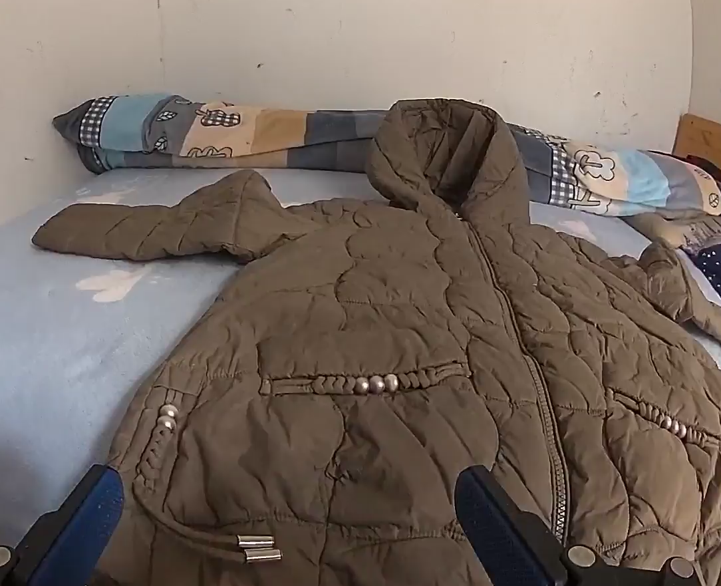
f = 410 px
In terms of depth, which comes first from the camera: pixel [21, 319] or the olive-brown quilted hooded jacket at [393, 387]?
Looks like the olive-brown quilted hooded jacket at [393, 387].

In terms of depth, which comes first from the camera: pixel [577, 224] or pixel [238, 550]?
Looks like pixel [238, 550].

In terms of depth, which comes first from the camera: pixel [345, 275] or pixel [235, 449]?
Looks like pixel [235, 449].

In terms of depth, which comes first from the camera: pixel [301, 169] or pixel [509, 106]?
Looks like pixel [301, 169].

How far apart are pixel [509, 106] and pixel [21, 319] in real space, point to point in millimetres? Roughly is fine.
1413 millimetres

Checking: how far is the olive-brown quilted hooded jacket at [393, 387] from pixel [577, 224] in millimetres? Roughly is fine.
I get 756 millimetres.

